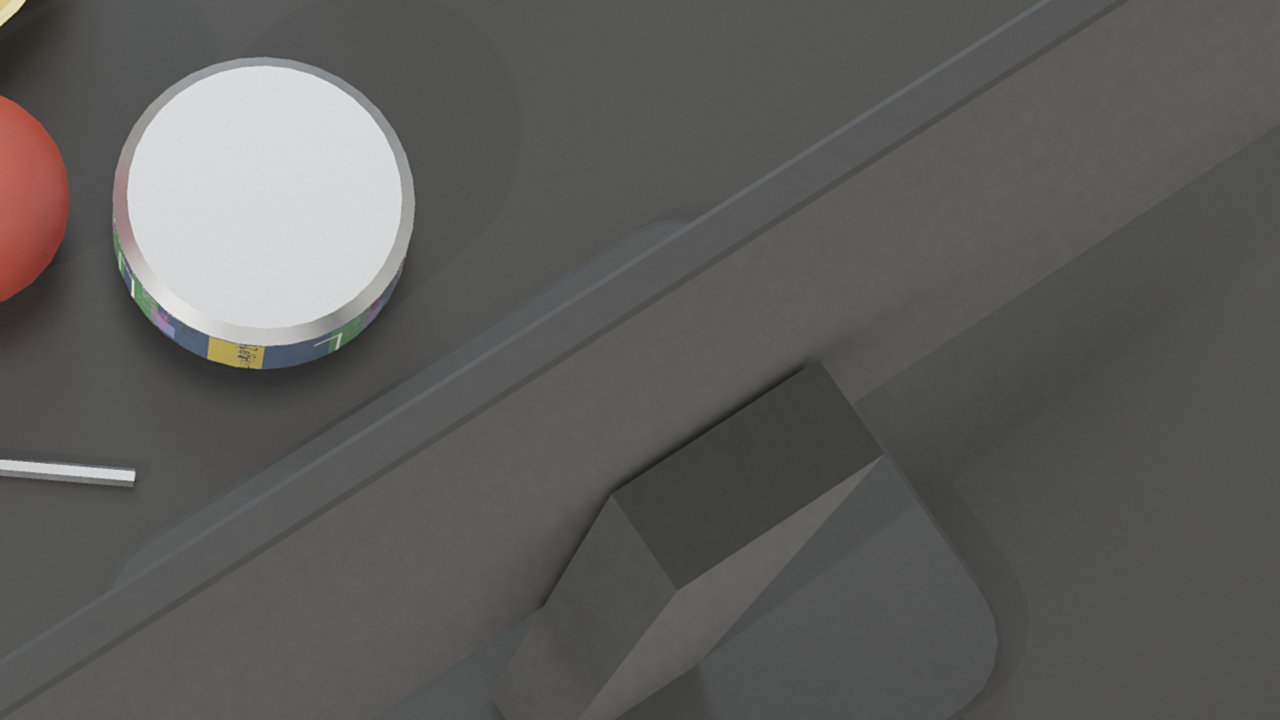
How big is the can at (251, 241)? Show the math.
Real size ≈ 8.8 cm
Endpoints: (219, 362), (301, 63)
Apparent size = √((301 - 219)² + (362 - 63)²) = 310 px
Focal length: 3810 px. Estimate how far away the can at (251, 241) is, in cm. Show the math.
Distance = focal length · real size / apparent size = 3810 · 8.8 / 310 = 108.2 cm
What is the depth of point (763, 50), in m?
1.140
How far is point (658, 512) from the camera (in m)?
0.812
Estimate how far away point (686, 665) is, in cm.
105.6
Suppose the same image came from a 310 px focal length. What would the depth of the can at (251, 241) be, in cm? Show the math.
Distance = focal length · real size / apparent size = 310 · 8.8 / 310 = 8.8 cm
